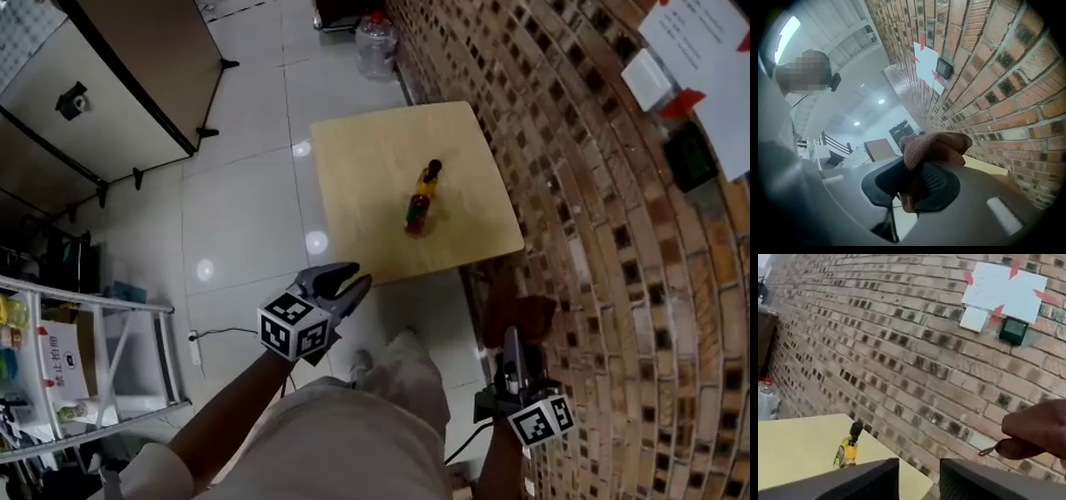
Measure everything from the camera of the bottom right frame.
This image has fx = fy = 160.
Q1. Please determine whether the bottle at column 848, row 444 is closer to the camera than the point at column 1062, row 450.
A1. no

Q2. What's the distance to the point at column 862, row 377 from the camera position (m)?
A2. 0.868 m

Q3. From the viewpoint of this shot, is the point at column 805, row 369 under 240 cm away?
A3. yes

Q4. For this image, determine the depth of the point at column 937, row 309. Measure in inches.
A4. 27.2 in

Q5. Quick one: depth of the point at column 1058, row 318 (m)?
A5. 0.457 m

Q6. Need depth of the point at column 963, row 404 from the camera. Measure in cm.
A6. 60.7 cm

